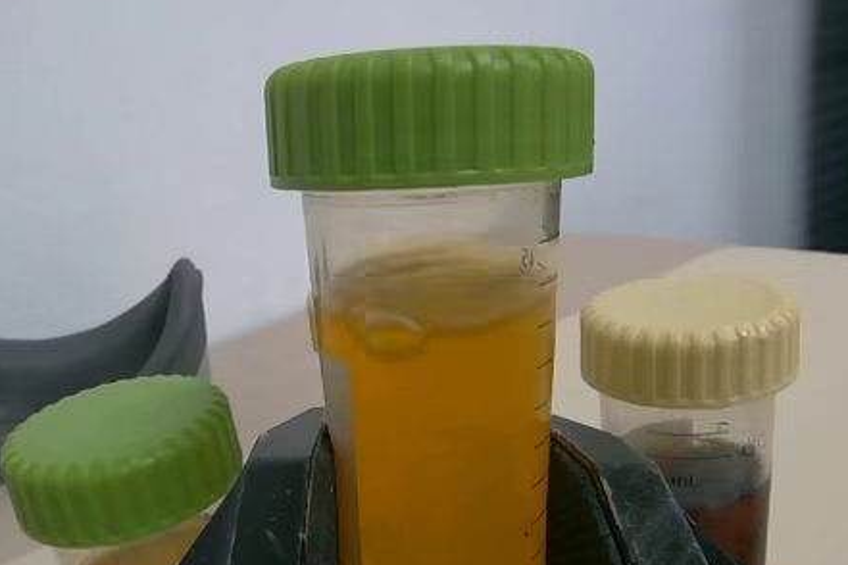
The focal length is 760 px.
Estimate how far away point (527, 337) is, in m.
0.079
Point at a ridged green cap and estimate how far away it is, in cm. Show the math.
Position in the image: (127, 456)
Endpoints: (11, 495), (233, 426)
Size in pixels = sqrt((233 - 11)^2 + (495 - 426)^2) = 232 px
Physical size ≈ 3.4 cm
Depth = focal length * physical size / size in pixels = 760 * 3.4 / 232 = 11.1 cm
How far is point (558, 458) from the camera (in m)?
0.085
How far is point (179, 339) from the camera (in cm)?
43.8
